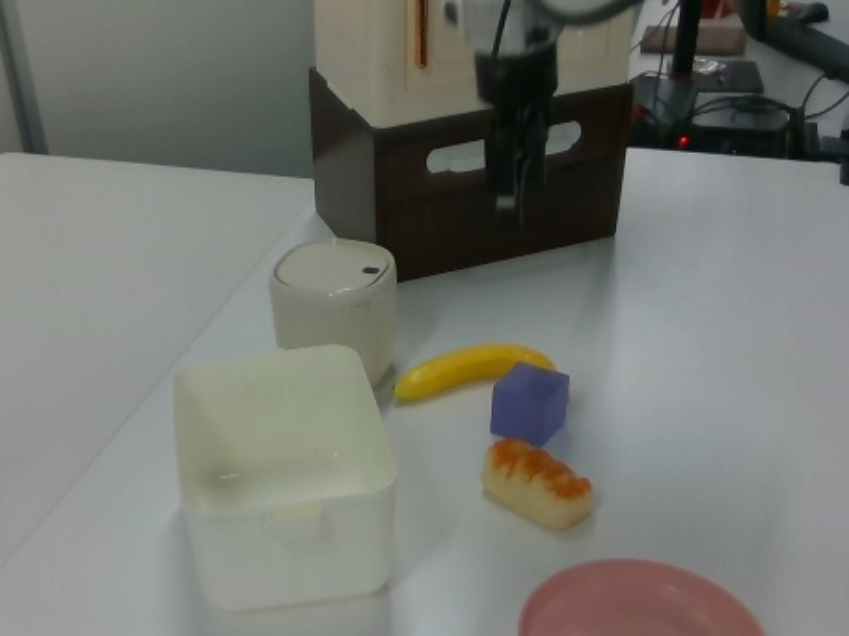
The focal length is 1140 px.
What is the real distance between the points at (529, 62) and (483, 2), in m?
0.070
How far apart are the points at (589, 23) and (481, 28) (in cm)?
13.7
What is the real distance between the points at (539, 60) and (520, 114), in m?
0.054
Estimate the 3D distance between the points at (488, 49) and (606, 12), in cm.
15.4
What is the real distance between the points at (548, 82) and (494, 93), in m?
0.049
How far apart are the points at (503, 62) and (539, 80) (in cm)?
3.7
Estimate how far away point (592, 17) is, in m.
0.883
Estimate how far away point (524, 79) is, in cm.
102.9
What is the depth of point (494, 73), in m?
1.034
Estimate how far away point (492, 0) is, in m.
0.988
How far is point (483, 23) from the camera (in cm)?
100.2
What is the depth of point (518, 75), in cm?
102.6
